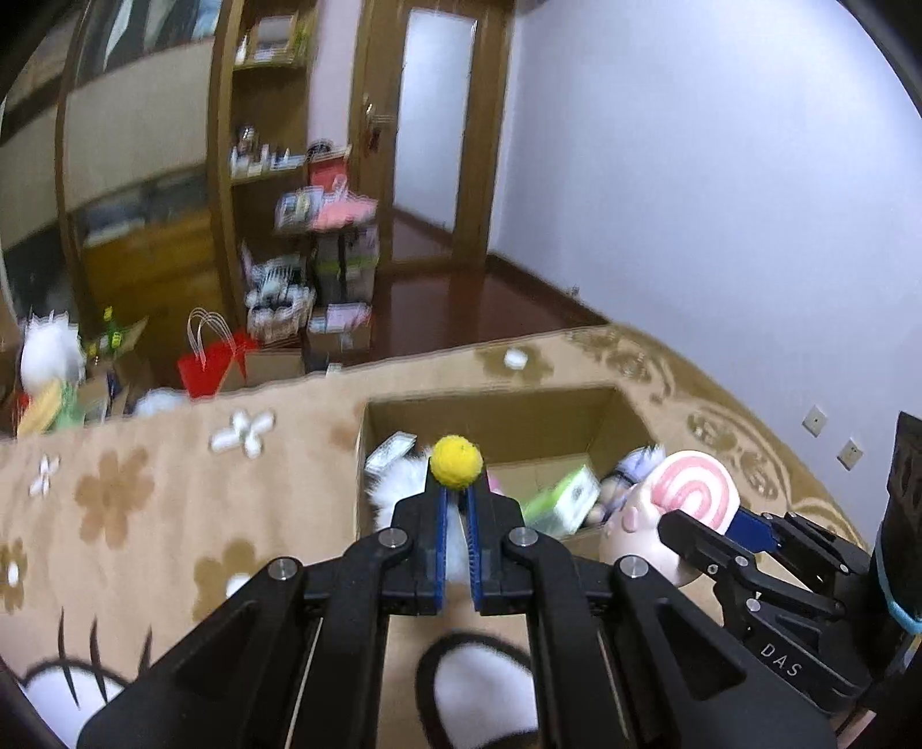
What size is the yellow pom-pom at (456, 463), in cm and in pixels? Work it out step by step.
Physical size ~ 1.5 cm
Edges: (434, 446), (475, 478)
Size in pixels = sqrt((475 - 434)**2 + (478 - 446)**2) = 52 px
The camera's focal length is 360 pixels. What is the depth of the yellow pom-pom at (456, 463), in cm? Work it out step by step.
Distance from the camera = focal length * physical size / size in pixels = 360 * 1.5 / 52 = 10.4 cm
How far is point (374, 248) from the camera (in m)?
1.535
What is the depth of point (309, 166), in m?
1.345
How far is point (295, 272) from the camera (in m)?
1.312
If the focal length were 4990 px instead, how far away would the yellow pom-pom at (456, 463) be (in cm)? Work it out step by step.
Distance from the camera = focal length * physical size / size in pixels = 4990 * 1.5 / 52 = 143.9 cm
